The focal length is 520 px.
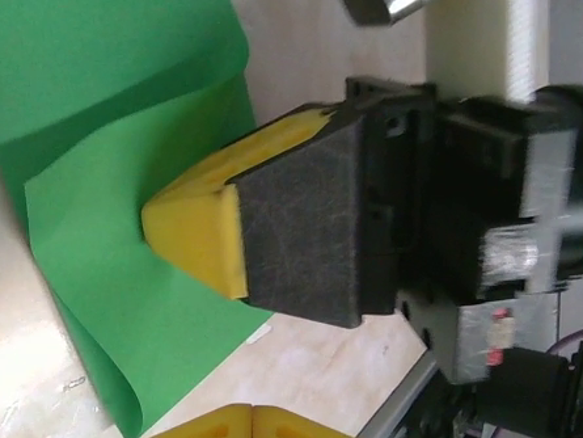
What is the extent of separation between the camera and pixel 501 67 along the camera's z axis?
0.135m

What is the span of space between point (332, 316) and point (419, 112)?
0.060m

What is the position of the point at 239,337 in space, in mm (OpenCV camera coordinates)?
(-21, 46, 198)

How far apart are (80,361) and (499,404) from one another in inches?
12.72

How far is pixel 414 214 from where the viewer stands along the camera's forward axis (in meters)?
0.147

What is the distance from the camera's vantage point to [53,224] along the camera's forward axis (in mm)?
133

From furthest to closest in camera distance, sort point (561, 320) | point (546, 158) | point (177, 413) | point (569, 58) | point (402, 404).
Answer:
point (561, 320), point (569, 58), point (402, 404), point (177, 413), point (546, 158)

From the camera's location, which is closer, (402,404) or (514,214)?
(514,214)

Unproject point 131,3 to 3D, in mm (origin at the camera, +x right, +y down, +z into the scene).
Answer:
(-47, -64, 151)

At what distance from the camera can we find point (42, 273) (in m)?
0.133

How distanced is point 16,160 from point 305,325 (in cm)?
14.8

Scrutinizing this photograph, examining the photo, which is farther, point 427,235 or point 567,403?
point 567,403

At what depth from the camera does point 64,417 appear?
142 mm

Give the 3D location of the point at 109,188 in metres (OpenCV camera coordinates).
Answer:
(-0.053, -0.009, 0.146)

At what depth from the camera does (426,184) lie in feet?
0.473

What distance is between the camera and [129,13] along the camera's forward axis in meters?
0.150

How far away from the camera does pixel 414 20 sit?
297 millimetres

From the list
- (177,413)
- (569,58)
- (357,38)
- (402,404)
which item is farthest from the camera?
(569,58)

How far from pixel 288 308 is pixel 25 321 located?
0.072 m

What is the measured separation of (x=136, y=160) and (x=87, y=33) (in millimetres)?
37

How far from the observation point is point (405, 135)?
0.141 m

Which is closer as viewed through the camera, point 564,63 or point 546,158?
point 546,158

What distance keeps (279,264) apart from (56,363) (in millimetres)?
69
